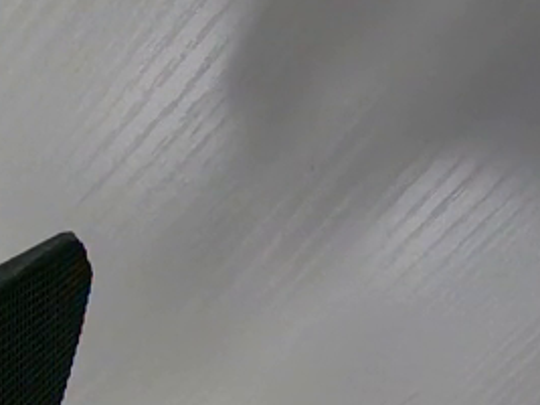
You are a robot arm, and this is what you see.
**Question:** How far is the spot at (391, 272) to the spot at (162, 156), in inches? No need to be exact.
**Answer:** I'd say 3 in.

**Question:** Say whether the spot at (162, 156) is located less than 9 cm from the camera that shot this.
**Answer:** no

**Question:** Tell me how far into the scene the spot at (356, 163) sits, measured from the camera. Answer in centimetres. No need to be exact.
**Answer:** It's about 20 cm away.

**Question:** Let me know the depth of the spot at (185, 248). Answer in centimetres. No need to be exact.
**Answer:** Somewhere near 22 cm.

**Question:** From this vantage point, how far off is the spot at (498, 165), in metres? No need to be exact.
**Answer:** I'd say 0.19 m.

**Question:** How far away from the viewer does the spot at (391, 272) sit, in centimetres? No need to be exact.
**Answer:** Around 21 cm.

